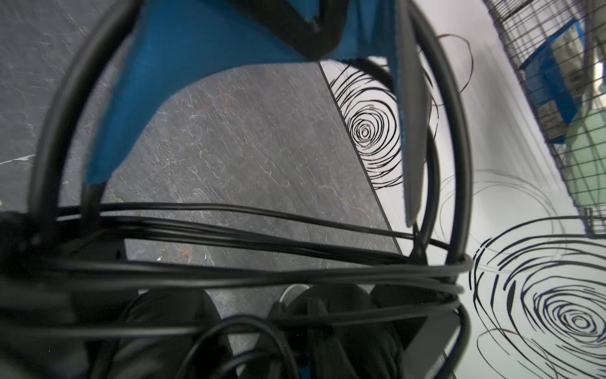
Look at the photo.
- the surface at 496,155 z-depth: 39.4 cm
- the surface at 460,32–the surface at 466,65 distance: 5.7 cm
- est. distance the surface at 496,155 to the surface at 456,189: 42.1 cm
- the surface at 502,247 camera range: 41.6 cm
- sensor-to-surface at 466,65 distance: 39.7 cm
